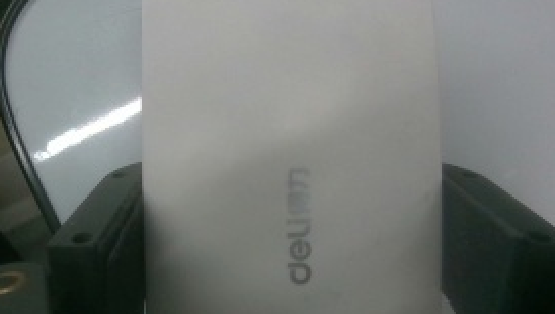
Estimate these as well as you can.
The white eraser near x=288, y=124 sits 9 cm from the camera.
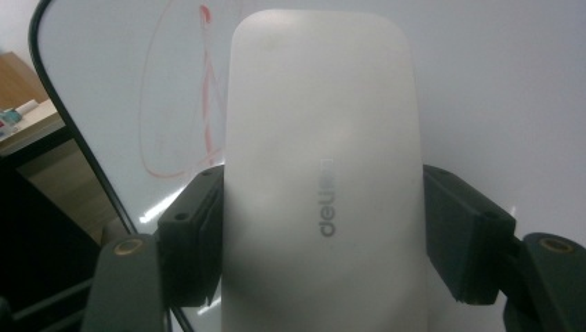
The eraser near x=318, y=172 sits 9 cm from the camera.
